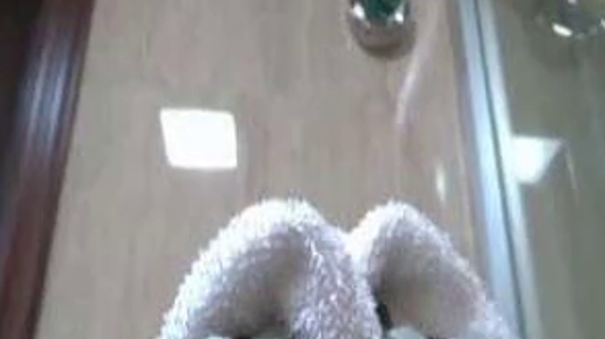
Q1. how long is the thing, the wall tile at pixel (202, 136)
I need it in millimeters. Answer in JSON.
A1. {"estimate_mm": 96}

